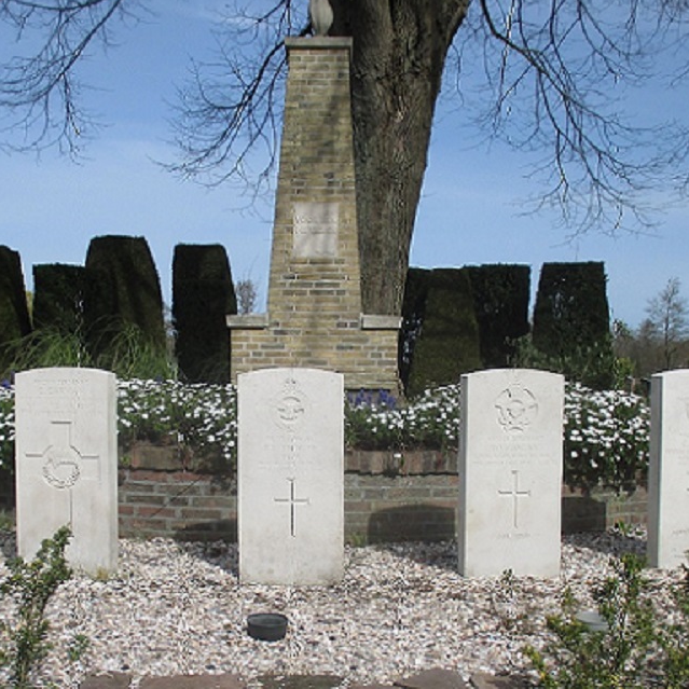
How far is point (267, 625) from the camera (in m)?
3.500
